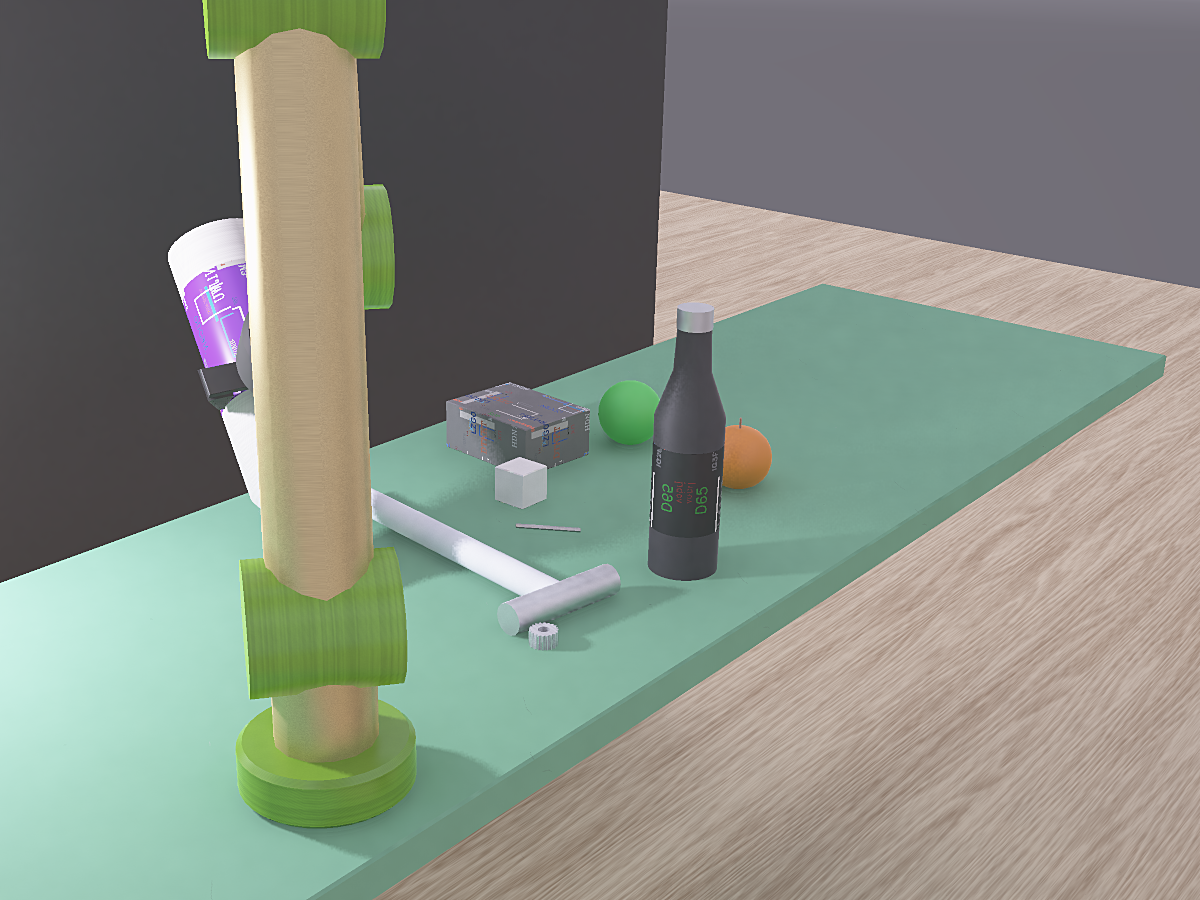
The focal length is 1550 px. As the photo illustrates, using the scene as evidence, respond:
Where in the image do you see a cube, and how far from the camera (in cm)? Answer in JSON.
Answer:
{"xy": [520, 483], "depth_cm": 143.3}

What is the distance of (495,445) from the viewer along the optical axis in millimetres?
1534

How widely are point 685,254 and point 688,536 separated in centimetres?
445.2

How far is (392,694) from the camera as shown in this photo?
3.674 ft

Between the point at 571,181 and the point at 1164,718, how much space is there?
1389 mm

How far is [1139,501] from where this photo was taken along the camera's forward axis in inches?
140.59

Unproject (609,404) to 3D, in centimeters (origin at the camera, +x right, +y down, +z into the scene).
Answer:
(1.0, -4.6, 157.8)

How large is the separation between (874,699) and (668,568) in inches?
58.36

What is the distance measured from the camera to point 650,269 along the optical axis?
2428 millimetres

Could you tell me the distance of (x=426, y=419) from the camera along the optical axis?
2.097 m

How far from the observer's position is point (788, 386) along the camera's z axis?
180.2 cm

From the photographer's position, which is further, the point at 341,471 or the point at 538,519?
the point at 538,519

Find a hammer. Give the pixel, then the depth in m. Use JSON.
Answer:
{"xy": [501, 569], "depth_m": 1.273}

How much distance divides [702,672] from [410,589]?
25.5 centimetres

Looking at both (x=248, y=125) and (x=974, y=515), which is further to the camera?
(x=974, y=515)

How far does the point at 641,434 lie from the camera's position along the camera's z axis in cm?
158.0

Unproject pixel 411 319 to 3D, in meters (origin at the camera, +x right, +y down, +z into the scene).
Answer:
(-0.247, -0.171, 2.025)

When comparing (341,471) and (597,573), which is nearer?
(341,471)

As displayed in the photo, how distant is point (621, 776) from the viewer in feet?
8.017
